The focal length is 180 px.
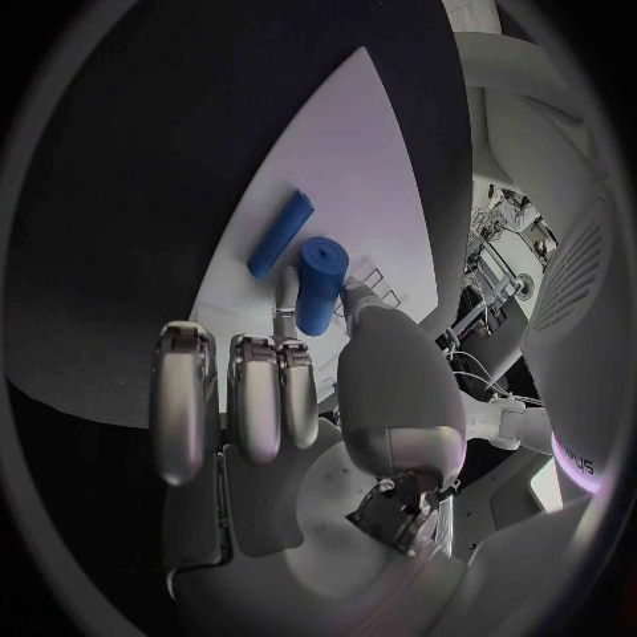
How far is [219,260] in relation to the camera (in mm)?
104

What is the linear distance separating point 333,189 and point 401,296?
0.581 ft

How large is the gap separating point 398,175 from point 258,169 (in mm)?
101

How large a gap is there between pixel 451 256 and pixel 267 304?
0.925ft

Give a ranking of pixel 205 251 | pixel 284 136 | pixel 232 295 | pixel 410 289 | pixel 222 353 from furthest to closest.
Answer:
pixel 410 289 → pixel 222 353 → pixel 232 295 → pixel 205 251 → pixel 284 136

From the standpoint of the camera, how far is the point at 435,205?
0.475 feet

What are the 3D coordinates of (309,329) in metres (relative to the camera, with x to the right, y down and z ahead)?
(-0.003, 0.007, 0.139)

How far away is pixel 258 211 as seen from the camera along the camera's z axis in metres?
0.094

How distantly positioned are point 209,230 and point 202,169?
3.0cm

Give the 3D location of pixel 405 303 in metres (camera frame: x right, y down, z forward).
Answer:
(0.139, -0.018, 0.250)

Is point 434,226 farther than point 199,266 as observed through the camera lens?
Yes

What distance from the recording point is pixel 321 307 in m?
0.125

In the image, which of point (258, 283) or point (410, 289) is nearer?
point (258, 283)

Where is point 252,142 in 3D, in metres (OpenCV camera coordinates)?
(-0.031, -0.072, 0.072)

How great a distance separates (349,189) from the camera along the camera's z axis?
10.6 centimetres

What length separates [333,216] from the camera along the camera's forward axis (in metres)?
0.117

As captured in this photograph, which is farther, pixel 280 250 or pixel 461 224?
pixel 461 224

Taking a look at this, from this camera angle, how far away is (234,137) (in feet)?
0.218

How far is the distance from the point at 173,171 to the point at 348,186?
0.341ft

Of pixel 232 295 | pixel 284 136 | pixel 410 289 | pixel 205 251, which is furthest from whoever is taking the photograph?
pixel 410 289

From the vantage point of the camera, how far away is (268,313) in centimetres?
15.7

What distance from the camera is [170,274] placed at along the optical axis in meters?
0.097
